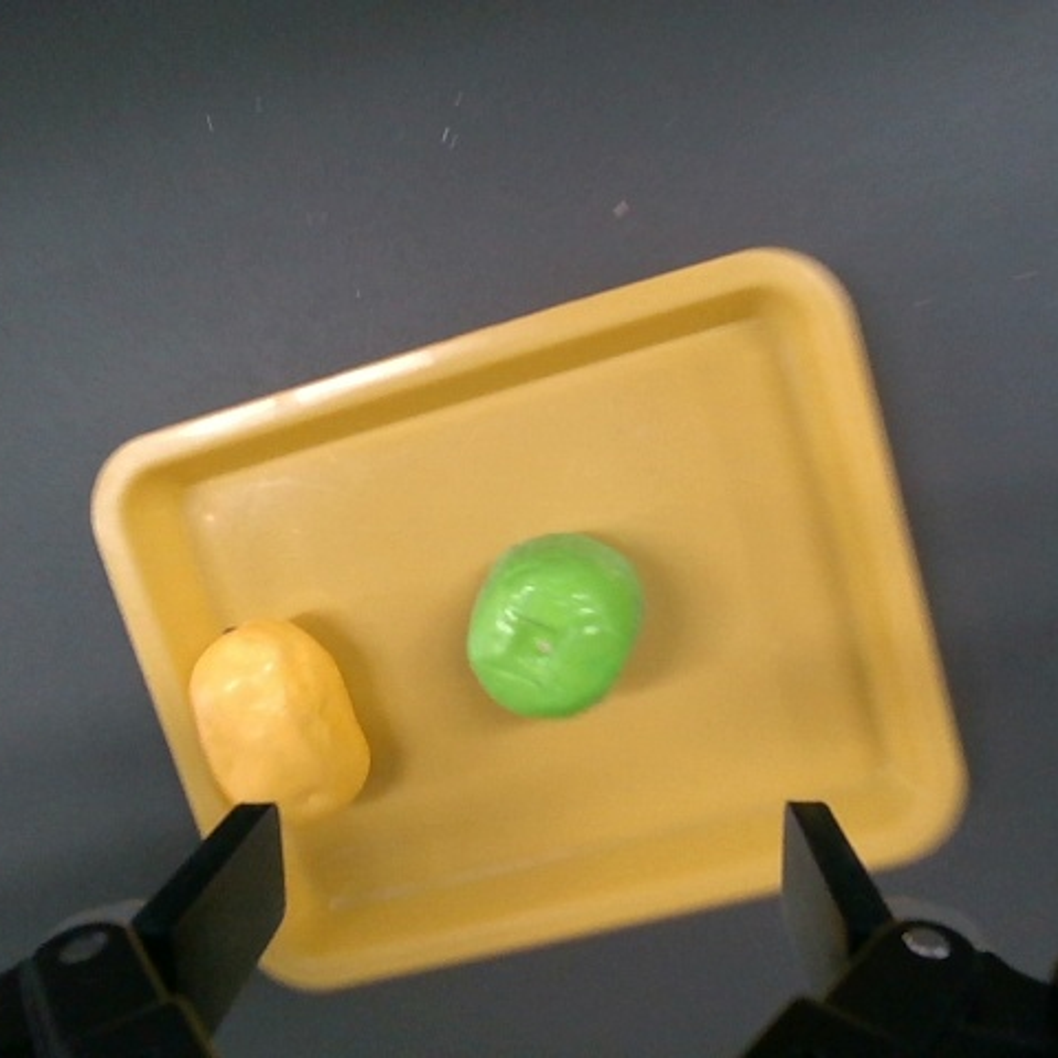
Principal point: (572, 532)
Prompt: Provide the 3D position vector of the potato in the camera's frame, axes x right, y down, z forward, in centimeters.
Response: -11.8, 7.6, 34.3

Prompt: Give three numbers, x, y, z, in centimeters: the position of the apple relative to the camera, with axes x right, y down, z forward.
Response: -0.6, 3.4, 31.2

